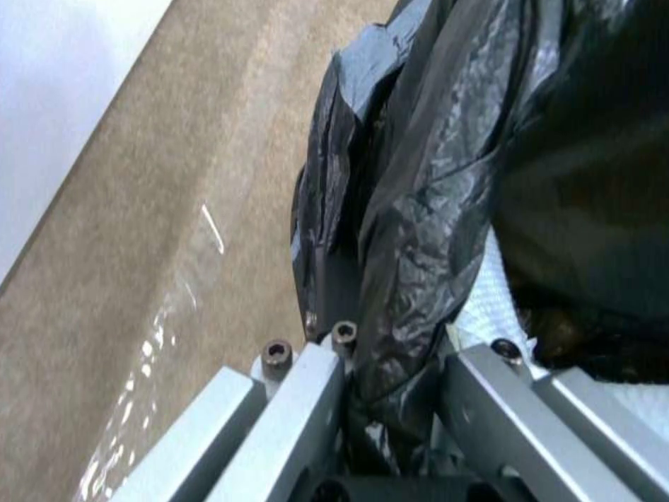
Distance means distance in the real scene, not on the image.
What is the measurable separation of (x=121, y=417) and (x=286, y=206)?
28.3 centimetres

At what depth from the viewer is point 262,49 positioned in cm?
59.6

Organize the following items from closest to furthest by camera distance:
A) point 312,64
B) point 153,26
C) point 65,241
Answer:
point 65,241, point 153,26, point 312,64

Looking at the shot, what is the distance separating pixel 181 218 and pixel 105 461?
0.736 ft

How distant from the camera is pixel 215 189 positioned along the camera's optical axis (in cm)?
48.7

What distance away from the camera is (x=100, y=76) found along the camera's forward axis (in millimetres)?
431

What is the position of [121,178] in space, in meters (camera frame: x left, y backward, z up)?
(0.280, -0.450, 0.072)

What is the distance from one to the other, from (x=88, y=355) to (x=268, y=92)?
1.247ft

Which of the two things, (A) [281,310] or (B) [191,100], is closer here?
(A) [281,310]

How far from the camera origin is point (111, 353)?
38.6 centimetres

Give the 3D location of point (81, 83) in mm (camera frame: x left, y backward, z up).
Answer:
(298, -401, 148)

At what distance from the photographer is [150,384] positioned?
1.275ft

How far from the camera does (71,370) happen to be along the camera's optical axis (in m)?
0.369

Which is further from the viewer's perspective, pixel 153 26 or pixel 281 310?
pixel 153 26

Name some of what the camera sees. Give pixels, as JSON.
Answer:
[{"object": "crinkly black bag", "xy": [419, 228]}]

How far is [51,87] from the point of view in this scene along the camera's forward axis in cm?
36.1

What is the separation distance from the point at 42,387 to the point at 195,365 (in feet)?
0.490

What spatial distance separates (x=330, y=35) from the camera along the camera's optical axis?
2.164 ft
